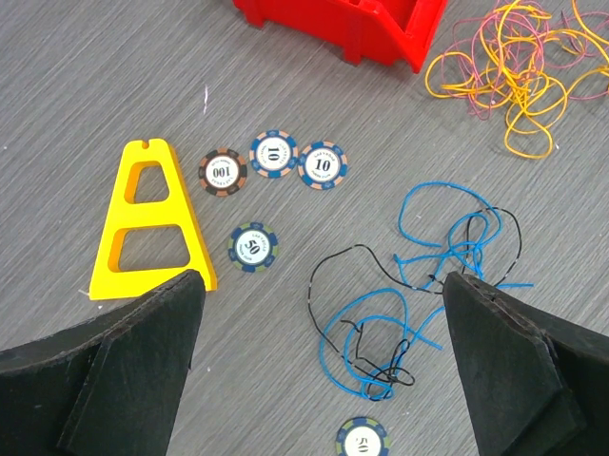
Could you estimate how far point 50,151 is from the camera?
1.194ft

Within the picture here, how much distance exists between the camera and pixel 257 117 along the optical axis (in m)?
0.35

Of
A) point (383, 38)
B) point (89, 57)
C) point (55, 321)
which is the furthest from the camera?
point (89, 57)

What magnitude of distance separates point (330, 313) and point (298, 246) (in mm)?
58

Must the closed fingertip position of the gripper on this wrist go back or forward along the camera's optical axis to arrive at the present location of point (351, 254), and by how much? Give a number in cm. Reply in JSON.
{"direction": "forward", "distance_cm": 17.6}

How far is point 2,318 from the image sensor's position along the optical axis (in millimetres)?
350

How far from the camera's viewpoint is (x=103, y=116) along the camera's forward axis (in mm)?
363

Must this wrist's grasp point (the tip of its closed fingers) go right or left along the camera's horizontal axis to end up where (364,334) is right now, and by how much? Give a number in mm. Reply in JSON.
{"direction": "right", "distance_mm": 38}

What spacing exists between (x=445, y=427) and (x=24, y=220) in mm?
378

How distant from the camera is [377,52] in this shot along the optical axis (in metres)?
0.32

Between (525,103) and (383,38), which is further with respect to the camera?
(525,103)

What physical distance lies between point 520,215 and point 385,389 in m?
0.17

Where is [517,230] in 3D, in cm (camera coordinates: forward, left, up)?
(31.3, -16.9, -0.2)

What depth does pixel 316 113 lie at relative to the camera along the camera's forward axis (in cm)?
34.2

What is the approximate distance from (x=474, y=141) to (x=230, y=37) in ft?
0.74

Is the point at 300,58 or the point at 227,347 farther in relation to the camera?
the point at 300,58

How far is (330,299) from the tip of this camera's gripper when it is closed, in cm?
17.8

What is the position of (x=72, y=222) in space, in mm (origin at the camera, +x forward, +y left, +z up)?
(354, 190, 4)

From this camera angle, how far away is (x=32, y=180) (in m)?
0.36

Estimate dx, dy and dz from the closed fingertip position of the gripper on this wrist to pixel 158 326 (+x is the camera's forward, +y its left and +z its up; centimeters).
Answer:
(-3.8, 4.7, -0.7)

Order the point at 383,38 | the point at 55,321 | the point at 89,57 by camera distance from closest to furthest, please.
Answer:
the point at 383,38
the point at 55,321
the point at 89,57

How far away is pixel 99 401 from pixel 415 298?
0.871 ft

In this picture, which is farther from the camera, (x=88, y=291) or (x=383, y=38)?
(x=88, y=291)

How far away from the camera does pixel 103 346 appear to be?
0.09 meters

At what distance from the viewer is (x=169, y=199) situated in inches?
13.01

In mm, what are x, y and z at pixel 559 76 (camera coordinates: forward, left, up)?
(324, -212, 126)

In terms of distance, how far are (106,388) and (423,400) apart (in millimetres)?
275
